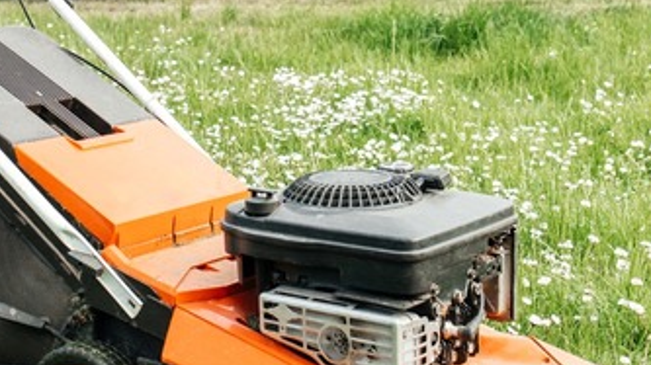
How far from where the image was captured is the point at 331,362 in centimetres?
245

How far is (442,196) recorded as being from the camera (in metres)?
2.57

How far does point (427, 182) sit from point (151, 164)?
26.2 inches

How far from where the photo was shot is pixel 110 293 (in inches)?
106

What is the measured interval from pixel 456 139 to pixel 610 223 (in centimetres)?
97

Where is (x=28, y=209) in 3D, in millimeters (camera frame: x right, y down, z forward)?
(-583, 54, 2848)

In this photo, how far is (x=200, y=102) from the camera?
546cm

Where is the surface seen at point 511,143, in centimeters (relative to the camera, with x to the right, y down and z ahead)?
(60, -13, 479)

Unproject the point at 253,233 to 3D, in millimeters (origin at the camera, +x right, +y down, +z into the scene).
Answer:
(-124, 87, 2507)

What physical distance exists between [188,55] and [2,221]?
3437 millimetres

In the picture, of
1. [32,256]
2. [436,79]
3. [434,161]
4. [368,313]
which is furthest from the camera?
[436,79]

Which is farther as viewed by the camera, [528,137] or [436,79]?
[436,79]

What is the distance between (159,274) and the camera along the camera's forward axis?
2682 millimetres

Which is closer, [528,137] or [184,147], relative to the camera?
[184,147]

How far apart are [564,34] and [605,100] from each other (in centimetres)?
109

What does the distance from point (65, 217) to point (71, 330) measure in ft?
0.72

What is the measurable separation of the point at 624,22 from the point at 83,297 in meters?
4.52

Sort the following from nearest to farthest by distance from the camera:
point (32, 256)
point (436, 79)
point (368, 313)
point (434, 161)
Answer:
point (368, 313) → point (32, 256) → point (434, 161) → point (436, 79)

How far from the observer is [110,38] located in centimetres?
686

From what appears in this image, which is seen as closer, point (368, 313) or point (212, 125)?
point (368, 313)

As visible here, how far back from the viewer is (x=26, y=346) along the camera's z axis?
2924 millimetres

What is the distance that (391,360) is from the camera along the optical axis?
2.38 m

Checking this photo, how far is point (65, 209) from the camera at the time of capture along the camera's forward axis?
283 cm
